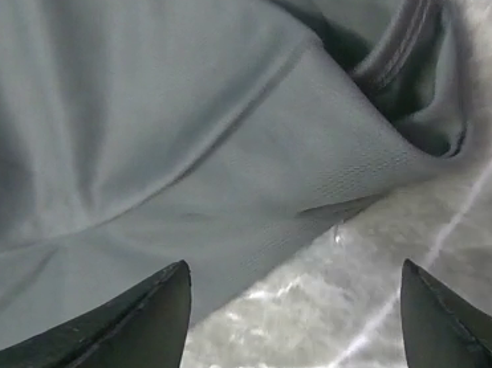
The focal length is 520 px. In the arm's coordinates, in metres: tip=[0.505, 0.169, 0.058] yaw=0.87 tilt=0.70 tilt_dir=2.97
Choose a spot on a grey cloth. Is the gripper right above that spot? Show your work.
Grey cloth: pixel (113, 103)
Spot straight below the gripper: (338, 236)
Gap right in the picture: about -0.087 m
Gap up in the picture: about 0.043 m
Picture right, in the arm's axes = (cos(yaw), sin(yaw)) = (cos(0.87), sin(0.87)) = (0.645, 0.764)
Picture up, in the arm's axes = (-sin(yaw), cos(yaw)) = (-0.764, 0.645)
Move = gap right * picture right + gap up * picture up = -0.087 * (0.645, 0.764) + 0.043 * (-0.764, 0.645) = (-0.089, -0.039) m
Goal = tip + move = (0.505, 0.169) + (-0.089, -0.039) = (0.416, 0.130) m
Length of the move = sqrt((-0.089)^2 + (-0.039)^2) = 0.097 m
Lined up (within 0.02 m)? 0.097 >= 0.02, so no
